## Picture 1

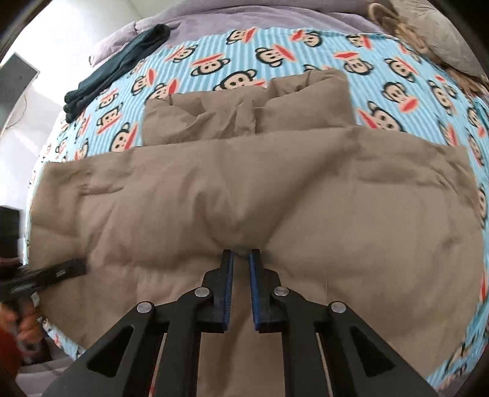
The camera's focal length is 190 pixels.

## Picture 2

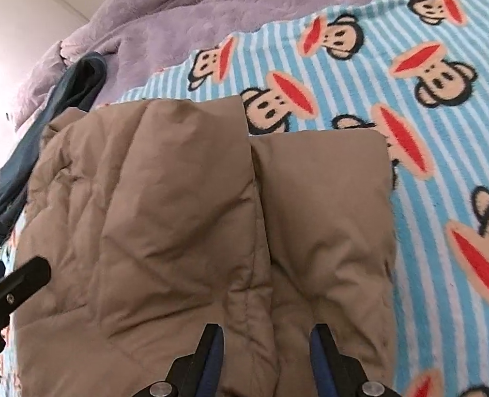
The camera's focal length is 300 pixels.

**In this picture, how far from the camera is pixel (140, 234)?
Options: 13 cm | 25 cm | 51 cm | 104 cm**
13 cm

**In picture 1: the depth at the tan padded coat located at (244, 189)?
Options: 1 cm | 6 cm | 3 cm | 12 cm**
12 cm

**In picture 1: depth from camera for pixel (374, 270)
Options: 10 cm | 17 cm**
10 cm

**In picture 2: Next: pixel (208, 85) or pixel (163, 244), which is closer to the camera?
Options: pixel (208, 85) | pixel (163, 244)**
pixel (163, 244)

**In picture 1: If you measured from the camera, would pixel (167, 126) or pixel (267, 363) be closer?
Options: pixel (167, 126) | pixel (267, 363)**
pixel (267, 363)

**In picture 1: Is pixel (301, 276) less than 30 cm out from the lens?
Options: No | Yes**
Yes

